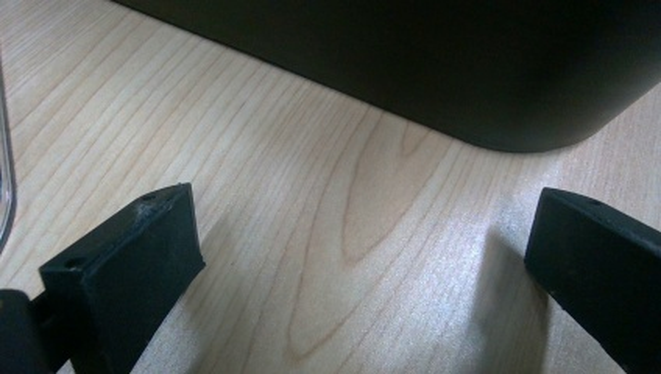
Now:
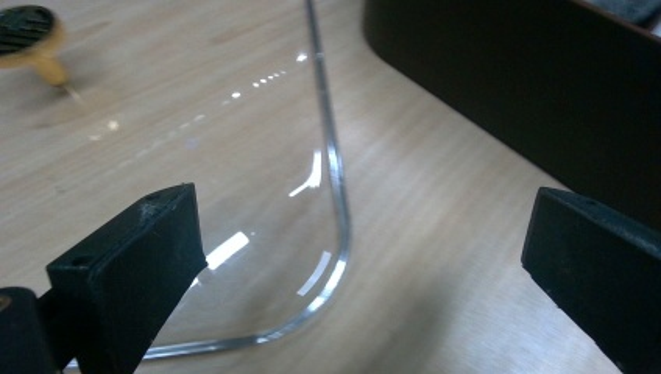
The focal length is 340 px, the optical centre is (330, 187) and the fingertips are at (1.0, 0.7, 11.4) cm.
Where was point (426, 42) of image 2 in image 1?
out of view
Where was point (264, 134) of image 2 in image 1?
out of view
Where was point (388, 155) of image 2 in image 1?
[77, 93]
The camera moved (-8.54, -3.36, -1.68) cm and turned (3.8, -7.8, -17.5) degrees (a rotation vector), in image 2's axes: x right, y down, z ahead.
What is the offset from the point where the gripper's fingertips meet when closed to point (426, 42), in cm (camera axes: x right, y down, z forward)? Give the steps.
Match in image 1: out of view, so can't triangulate
Depth: about 15.0 cm
Right of the camera = (x - centre x) * depth / focal length = (426 - 330) * 15.0 / 340 = 4.2 cm
Down from the camera = (y - centre y) * depth / focal length = (42 - 187) * 15.0 / 340 = -6.4 cm
From the fingertips = (right, down, depth) - fingertips = (4.2, -6.4, 15.0) - (1.0, 0.7, 11.4) = (3.2, -7.1, 3.6) cm
Between the fingers? no
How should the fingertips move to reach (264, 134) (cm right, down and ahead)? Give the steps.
Match in image 1: out of view, so can't triangulate
Depth: about 15.3 cm
Right of the camera = (x - centre x) * depth / focal length = (264 - 330) * 15.3 / 340 = -3.0 cm
Down from the camera = (y - centre y) * depth / focal length = (134 - 187) * 15.3 / 340 = -2.4 cm
From the fingertips = (right, down, depth) - fingertips = (-3.0, -2.4, 15.3) - (1.0, 0.7, 11.4) = (-4.0, -3.1, 3.9) cm
Between the fingers? no
